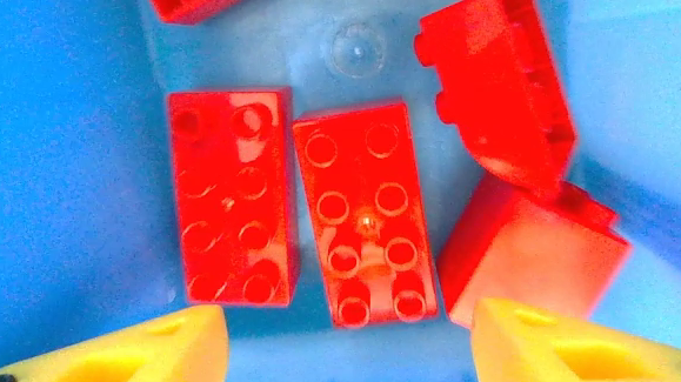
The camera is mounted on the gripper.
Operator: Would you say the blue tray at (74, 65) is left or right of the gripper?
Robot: left
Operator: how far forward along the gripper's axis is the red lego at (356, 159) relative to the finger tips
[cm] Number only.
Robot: 4.2
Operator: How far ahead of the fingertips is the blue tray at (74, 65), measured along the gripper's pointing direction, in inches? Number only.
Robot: 1.7
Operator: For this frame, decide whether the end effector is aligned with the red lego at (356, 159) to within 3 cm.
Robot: yes
